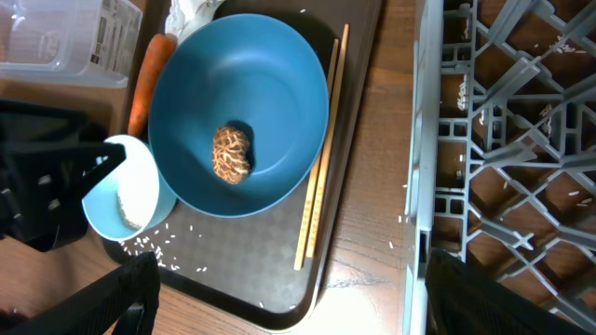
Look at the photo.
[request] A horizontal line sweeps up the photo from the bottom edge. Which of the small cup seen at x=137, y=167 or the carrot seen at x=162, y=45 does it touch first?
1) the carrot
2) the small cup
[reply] 2
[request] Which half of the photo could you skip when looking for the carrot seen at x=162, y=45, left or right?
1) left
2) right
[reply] 2
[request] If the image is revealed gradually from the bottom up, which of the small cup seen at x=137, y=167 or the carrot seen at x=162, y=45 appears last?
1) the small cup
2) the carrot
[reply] 2
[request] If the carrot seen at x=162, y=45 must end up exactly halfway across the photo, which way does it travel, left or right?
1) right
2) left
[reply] 1
